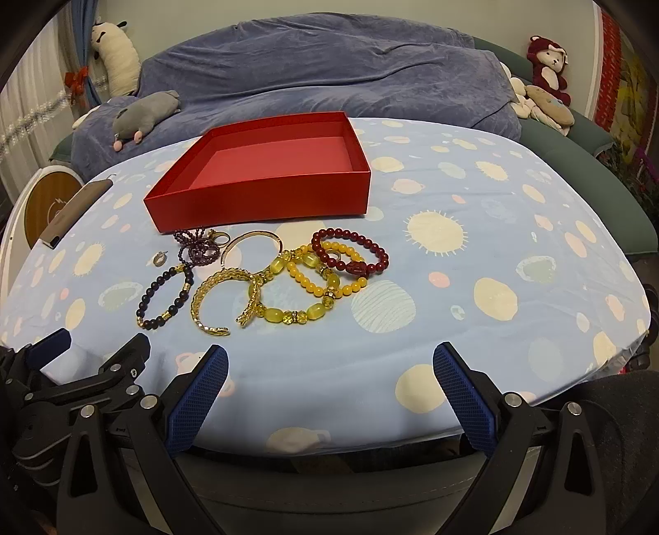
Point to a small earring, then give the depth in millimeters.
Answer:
(160, 259), 230 millimeters

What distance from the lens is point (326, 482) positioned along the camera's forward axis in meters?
0.12

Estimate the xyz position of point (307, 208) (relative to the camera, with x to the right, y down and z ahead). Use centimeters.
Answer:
(-2.3, -6.7, 24.5)

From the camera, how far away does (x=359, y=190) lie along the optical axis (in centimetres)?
23.2

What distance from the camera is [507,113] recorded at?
2.727 feet

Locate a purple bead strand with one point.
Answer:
(197, 246)

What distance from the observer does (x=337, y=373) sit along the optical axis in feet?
0.52

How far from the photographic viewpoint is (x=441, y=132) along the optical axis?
17.66 inches

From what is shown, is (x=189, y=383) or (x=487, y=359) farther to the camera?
(x=487, y=359)

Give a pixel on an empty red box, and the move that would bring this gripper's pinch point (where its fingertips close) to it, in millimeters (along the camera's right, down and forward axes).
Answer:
(263,202), offset (-66, -109, 106)

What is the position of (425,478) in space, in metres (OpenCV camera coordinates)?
(0.058, 0.123, 0.112)

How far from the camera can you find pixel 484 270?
0.21 metres

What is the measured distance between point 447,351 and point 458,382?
0.02m

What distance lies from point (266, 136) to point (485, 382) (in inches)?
18.09

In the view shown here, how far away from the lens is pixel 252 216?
0.812 feet

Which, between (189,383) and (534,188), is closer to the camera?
(189,383)

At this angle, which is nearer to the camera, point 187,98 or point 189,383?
point 189,383

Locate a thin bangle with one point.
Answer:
(251, 243)

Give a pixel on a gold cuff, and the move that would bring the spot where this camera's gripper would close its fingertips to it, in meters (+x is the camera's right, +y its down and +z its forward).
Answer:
[214, 296], offset (-0.098, -0.020, 0.068)

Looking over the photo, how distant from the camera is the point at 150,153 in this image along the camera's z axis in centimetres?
48.6

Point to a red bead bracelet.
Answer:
(350,251)

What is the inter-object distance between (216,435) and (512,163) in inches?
23.71

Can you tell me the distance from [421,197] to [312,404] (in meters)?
0.25
